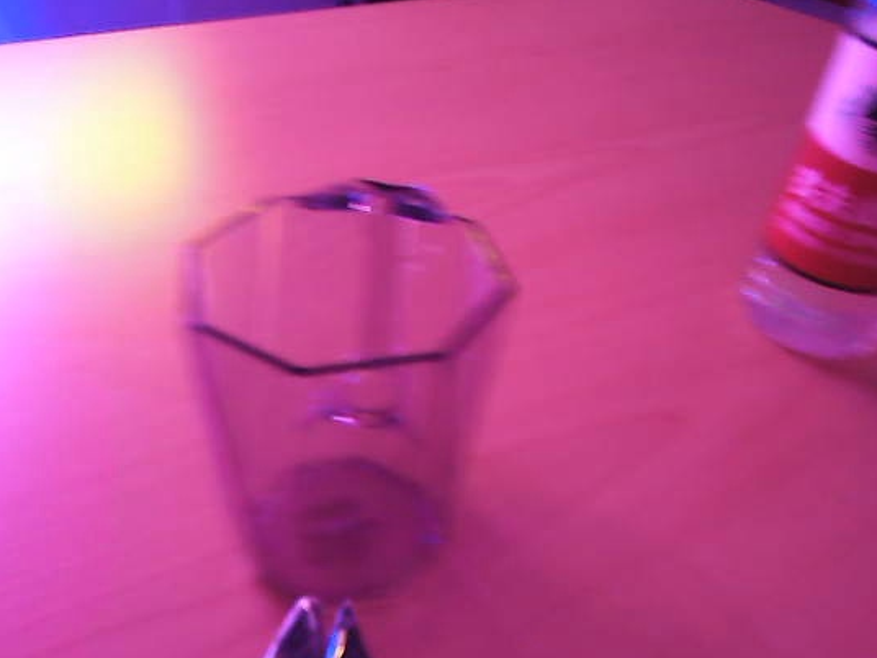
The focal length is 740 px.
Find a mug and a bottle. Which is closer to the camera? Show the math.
Mug: pixel (346, 401), depth: about 15.8 cm
Bottle: pixel (845, 205), depth: about 28.6 cm
Comparison: 15.8 < 28.6
Answer: mug
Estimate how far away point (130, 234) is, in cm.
38.0
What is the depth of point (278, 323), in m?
0.226
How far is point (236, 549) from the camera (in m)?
0.234
